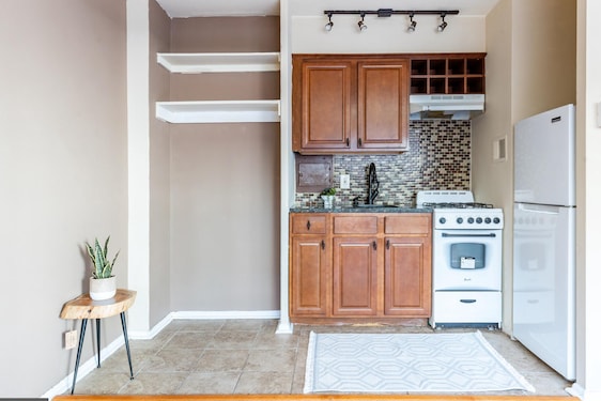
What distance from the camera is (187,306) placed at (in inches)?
135

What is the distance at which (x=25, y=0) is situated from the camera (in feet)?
6.32

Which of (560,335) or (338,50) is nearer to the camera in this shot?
(560,335)

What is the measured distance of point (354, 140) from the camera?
326cm

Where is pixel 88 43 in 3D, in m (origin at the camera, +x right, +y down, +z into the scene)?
(-1.34, -1.00, 2.46)

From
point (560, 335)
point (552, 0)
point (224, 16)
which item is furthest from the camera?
point (224, 16)

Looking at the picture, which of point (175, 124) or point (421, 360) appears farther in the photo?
point (175, 124)

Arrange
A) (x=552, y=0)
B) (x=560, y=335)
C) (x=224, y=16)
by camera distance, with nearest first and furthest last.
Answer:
(x=560, y=335) < (x=552, y=0) < (x=224, y=16)

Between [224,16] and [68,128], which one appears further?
[224,16]

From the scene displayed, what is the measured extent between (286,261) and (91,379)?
145 centimetres

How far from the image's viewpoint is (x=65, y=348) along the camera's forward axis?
222 centimetres

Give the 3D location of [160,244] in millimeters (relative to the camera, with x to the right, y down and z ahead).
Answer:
(-1147, 360, 3205)

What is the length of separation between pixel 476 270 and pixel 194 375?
2.17 metres

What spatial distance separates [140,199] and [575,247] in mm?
2886

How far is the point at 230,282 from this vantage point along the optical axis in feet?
11.2

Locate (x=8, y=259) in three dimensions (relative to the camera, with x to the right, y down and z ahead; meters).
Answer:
(-1.35, 0.27, 1.84)

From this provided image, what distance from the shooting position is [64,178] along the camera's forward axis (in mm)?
2238

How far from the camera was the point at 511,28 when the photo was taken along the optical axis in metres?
2.78

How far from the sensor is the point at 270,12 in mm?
3272

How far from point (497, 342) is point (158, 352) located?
242 centimetres

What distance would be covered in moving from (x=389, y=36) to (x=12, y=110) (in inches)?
112

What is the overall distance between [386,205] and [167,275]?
206cm

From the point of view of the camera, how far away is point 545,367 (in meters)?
2.34
